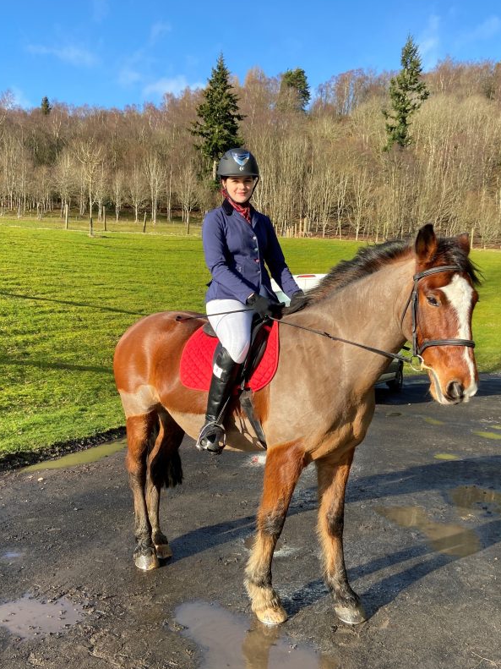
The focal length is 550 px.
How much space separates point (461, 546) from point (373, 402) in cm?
218

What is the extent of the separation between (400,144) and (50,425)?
73547 mm

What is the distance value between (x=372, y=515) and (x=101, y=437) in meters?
4.55

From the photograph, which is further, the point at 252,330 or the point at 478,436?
the point at 478,436

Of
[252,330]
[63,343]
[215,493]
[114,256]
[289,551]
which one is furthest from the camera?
[114,256]

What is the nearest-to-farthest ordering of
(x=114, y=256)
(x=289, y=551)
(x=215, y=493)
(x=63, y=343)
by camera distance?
(x=289, y=551) < (x=215, y=493) < (x=63, y=343) < (x=114, y=256)

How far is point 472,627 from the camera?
3.90 m

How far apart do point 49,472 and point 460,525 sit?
4.90 metres

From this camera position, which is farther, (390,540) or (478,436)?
(478,436)

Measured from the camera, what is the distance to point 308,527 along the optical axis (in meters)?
5.47

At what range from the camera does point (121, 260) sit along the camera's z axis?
3232 cm

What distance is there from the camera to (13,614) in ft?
12.8

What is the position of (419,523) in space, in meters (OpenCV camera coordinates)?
(1.77, 1.97, 5.70)

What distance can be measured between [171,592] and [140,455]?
49.7 inches

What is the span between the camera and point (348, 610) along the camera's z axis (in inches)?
155

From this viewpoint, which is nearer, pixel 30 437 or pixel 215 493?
pixel 215 493

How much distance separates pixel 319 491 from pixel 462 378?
1.48 meters

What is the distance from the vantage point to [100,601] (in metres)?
4.10

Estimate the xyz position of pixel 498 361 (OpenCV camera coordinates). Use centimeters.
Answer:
(781, 86, 1736)

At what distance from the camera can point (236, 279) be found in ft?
13.7

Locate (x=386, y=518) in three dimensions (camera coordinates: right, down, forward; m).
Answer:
(1.45, 1.96, 5.81)

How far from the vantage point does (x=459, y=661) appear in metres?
3.51

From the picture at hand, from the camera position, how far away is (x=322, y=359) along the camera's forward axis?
386cm
